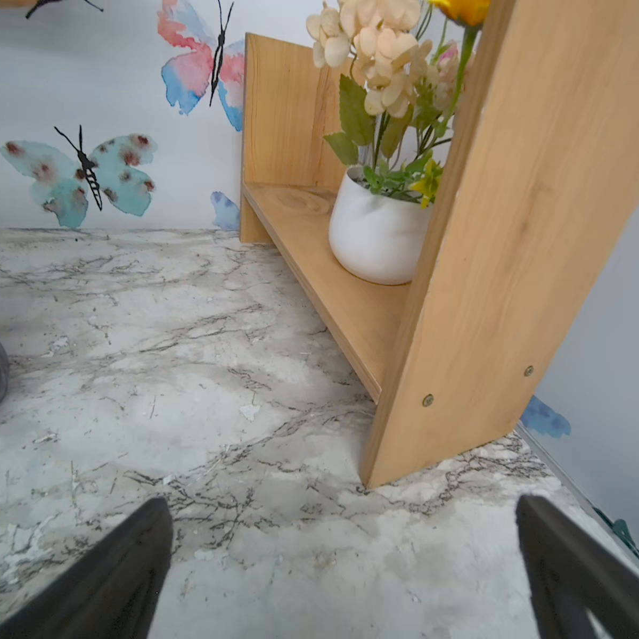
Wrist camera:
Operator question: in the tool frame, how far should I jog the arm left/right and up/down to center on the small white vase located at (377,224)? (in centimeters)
3.0cm right; 2.4cm up

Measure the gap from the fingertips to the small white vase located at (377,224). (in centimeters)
21.7cm

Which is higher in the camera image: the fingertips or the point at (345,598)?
the fingertips

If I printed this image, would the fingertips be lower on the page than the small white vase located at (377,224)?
yes

